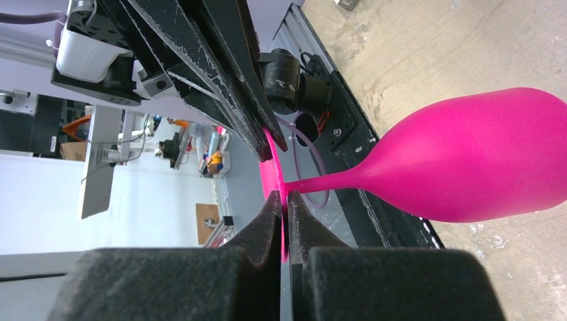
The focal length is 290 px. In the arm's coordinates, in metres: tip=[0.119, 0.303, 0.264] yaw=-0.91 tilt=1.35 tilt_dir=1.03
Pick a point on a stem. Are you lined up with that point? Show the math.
Stem: pixel (327, 182)
Where the gripper would land, going straight down: (507, 215)
Gap right in the image: about 0.004 m
Gap up in the image: about 0.008 m
Image right, in the arm's axes = (cos(yaw), sin(yaw)) = (cos(-0.91), sin(-0.91)) = (0.614, -0.790)
Image up, in the arm's axes = (-sin(yaw), cos(yaw)) = (0.790, 0.614)
Move = gap right * image right + gap up * image up = 0.004 * (0.614, -0.790) + 0.008 * (0.790, 0.614) = (0.009, 0.002) m
New position = tip + move = (0.119, 0.303) + (0.009, 0.002) = (0.128, 0.305) m
Length of the move = sqrt(0.009^2 + 0.002^2) = 0.009 m
Lined up (within 0.02 m)? 0.009 < 0.02, so yes
